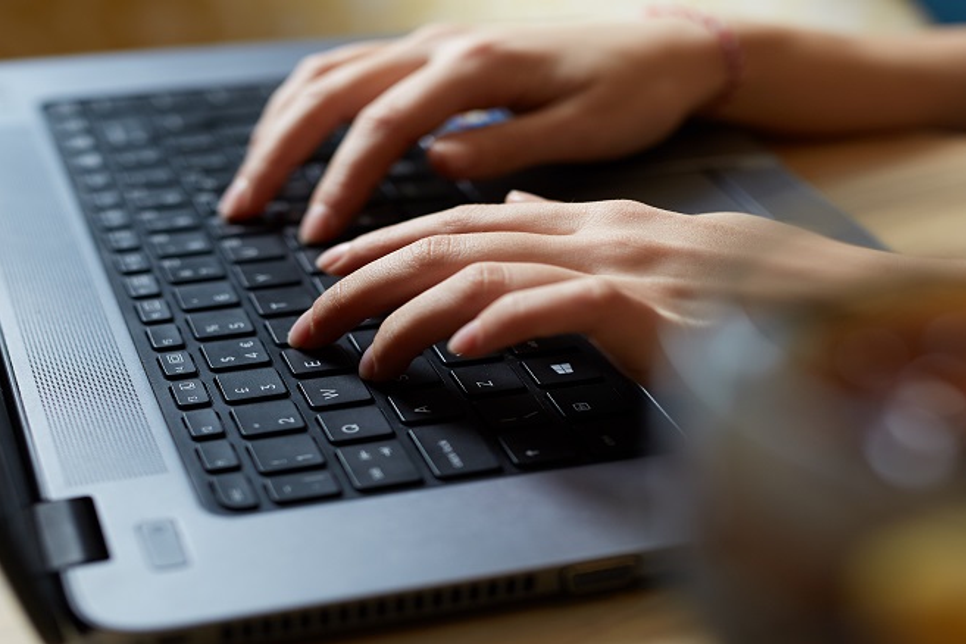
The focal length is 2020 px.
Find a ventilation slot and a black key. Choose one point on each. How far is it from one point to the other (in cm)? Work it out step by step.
Ventilation slot: at (381, 612), depth ≈ 40.5 cm
Black key: at (455, 450), depth ≈ 44.2 cm
Difference in the image plane ≈ 3.4 cm
Depth difference = 44.2 - 40.5 = 3.7 cm
Distance = √(difference in the image plane² + depth difference²) = √(3.4² + 3.7²) = 5.0 cm
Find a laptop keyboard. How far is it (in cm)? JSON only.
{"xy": [256, 300], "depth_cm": 51.1}
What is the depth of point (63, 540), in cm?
41.2
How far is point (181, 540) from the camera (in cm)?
41.5
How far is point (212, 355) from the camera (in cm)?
48.2
